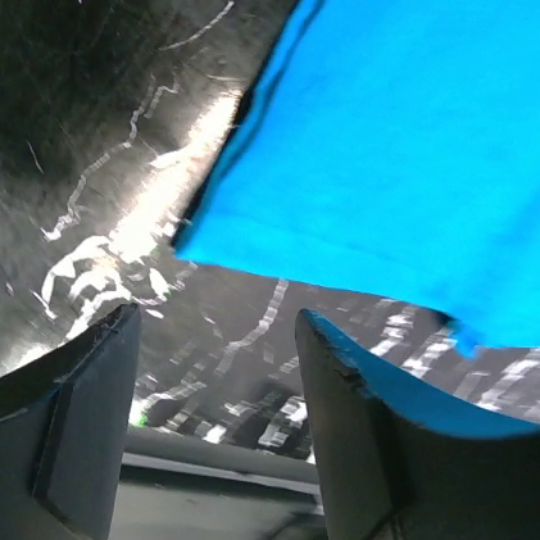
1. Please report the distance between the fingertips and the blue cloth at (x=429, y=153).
12.8 cm
